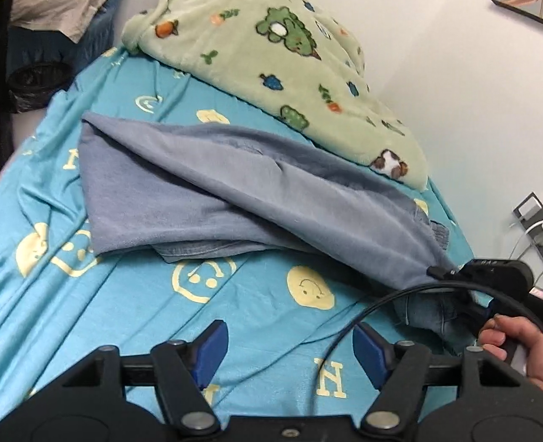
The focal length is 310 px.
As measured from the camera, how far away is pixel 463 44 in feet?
2.905

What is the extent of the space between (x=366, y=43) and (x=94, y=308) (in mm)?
1383

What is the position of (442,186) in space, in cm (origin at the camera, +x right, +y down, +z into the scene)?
(55.3, -12.5, 90.8)

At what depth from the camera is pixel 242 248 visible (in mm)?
336

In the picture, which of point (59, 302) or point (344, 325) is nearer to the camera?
point (59, 302)

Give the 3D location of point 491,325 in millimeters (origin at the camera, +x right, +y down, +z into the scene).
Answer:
(199, 90, 221)

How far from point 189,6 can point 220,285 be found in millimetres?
709

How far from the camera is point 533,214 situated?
0.575 metres

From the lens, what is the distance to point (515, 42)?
661 mm

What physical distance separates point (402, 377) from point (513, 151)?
91.2 centimetres

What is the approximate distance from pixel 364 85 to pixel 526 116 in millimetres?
510

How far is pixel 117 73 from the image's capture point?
0.542 m

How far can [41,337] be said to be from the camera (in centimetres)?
19.7

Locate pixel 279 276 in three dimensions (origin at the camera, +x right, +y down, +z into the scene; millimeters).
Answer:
(9, 65, 363)

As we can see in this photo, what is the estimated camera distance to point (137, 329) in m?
0.247

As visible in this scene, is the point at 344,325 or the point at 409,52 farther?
the point at 409,52

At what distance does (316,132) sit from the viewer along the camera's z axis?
0.677 m

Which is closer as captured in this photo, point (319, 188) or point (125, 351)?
point (125, 351)

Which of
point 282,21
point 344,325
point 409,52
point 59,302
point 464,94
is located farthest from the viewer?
point 409,52

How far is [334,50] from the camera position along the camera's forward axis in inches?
32.21

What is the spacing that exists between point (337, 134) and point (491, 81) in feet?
2.059

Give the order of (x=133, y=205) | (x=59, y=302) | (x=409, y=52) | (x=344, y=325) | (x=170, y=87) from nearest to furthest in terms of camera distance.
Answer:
(x=59, y=302) → (x=133, y=205) → (x=344, y=325) → (x=170, y=87) → (x=409, y=52)

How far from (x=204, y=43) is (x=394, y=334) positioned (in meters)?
0.688
